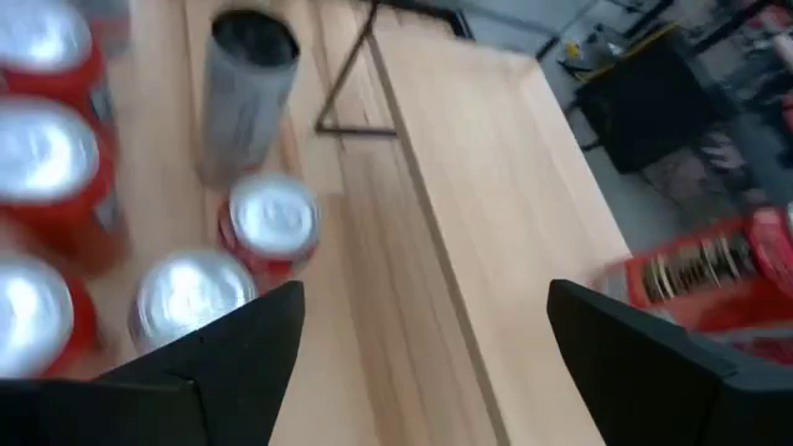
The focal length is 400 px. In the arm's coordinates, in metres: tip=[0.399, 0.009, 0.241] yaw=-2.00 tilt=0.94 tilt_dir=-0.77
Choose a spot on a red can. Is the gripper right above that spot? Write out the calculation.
Red can: pixel (51, 51)
Going straight down, the gripper lands at: (268, 391)
Error right in the picture ≈ -0.166 m
Error up in the picture ≈ 0.155 m
Picture right, in the arm's axes = (cos(yaw), sin(yaw)) = (cos(-2.00), sin(-2.00)) = (-0.416, -0.909)
Picture up, in the arm's axes = (-sin(yaw), cos(yaw)) = (0.909, -0.416)
Move = error right × picture right + error up × picture up = -0.166 × (-0.416, -0.909) + 0.155 × (0.909, -0.416) = (0.210, 0.086) m
Goal = tip + move = (0.399, 0.009) + (0.210, 0.086) = (0.609, 0.095) m
Length of the move = √(0.210² + 0.086²) = 0.227 m
Lined up (within 0.02 m)? 0.227 ≥ 0.02, so no
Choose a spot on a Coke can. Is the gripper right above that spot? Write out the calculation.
Coke can: pixel (268, 216)
Going straight down, the gripper lands at: (268, 391)
Error right in the picture ≈ -0.034 m
Error up in the picture ≈ 0.086 m
Picture right, in the arm's axes = (cos(yaw), sin(yaw)) = (cos(-2.00), sin(-2.00)) = (-0.416, -0.909)
Picture up, in the arm's axes = (-sin(yaw), cos(yaw)) = (0.909, -0.416)
Move = error right × picture right + error up × picture up = -0.034 × (-0.416, -0.909) + 0.086 × (0.909, -0.416) = (0.092, -0.005) m
Goal = tip + move = (0.399, 0.009) + (0.092, -0.005) = (0.491, 0.004) m
Length of the move = √(0.092² + (-0.005)²) = 0.092 m
Lined up (within 0.02 m)? 0.092 ≥ 0.02, so no
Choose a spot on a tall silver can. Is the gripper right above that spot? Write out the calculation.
Tall silver can: pixel (254, 50)
Going straight down, the gripper lands at: (268, 391)
Error right in the picture ≈ -0.063 m
Error up in the picture ≈ 0.179 m
Picture right, in the arm's axes = (cos(yaw), sin(yaw)) = (cos(-2.00), sin(-2.00)) = (-0.416, -0.909)
Picture up, in the arm's axes = (-sin(yaw), cos(yaw)) = (0.909, -0.416)
Move = error right × picture right + error up × picture up = -0.063 × (-0.416, -0.909) + 0.179 × (0.909, -0.416) = (0.189, -0.017) m
Goal = tip + move = (0.399, 0.009) + (0.189, -0.017) = (0.588, -0.008) m
Length of the move = √(0.189² + (-0.017)²) = 0.190 m
Lined up (within 0.02 m)? 0.190 ≥ 0.02, so no
